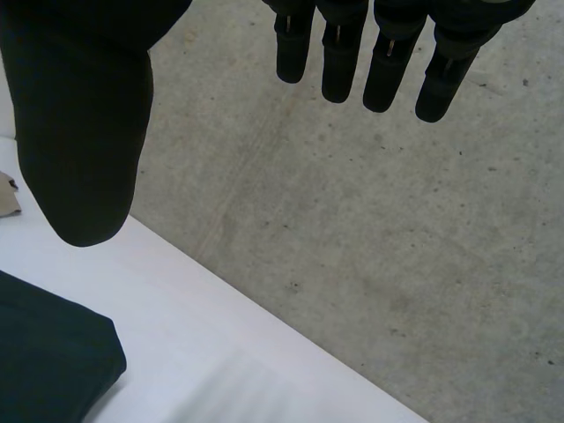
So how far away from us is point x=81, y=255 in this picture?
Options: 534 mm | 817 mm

534 mm

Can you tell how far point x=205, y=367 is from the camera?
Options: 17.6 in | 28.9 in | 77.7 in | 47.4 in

17.6 in

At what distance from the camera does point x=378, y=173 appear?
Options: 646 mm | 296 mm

646 mm

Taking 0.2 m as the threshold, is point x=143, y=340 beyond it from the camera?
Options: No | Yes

Yes

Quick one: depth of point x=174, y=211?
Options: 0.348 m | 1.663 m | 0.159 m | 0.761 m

0.761 m

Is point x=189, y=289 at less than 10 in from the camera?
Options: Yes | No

No

